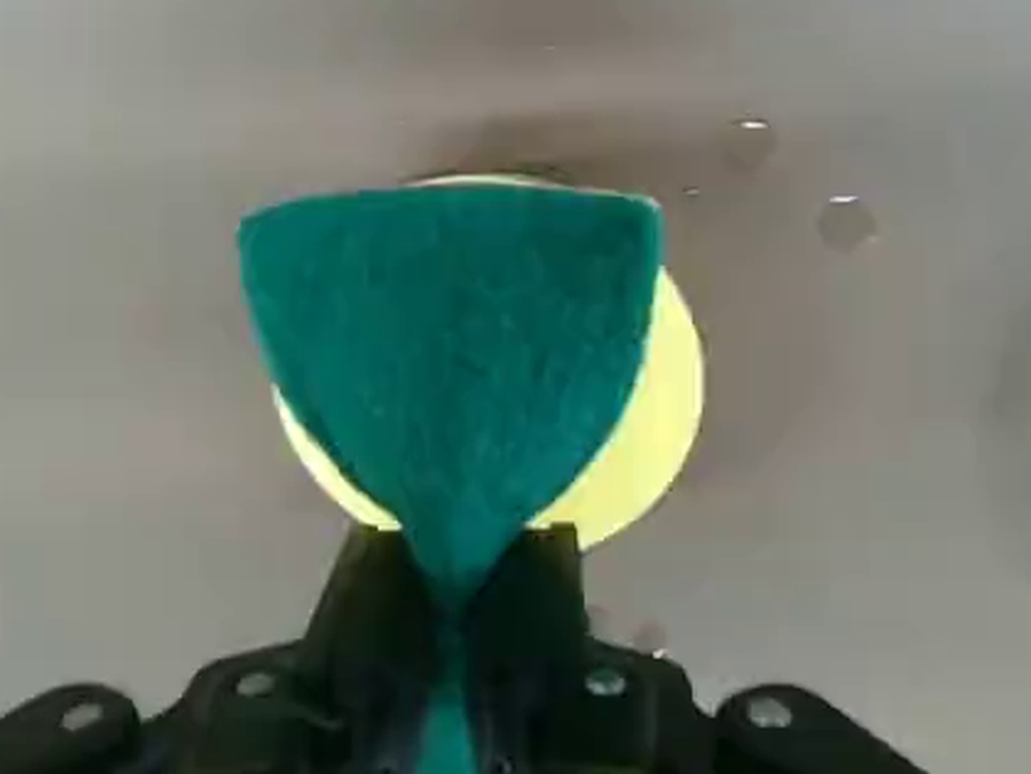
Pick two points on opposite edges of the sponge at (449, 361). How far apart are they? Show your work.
Physical size ≈ 6.3 cm
Endpoints: (449, 185), (449, 652)
Size in the image = 652 − 185 = 467 px
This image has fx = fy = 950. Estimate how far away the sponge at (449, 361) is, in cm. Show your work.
Distance = focal length × physical size / size in the image = 950 × 6.3 / 467 = 12.8 cm
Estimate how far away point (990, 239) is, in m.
0.281
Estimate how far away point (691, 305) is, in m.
0.296
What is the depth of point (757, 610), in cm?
33.4
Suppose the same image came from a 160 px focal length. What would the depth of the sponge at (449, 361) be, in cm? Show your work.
Distance = focal length × physical size / size in the image = 160 × 6.3 / 467 = 2.2 cm
